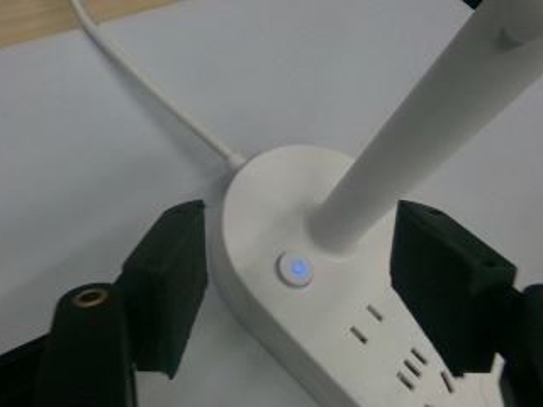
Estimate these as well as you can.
[INFO] width of the round button located at (x=294, y=267) in scene: 1.5 cm
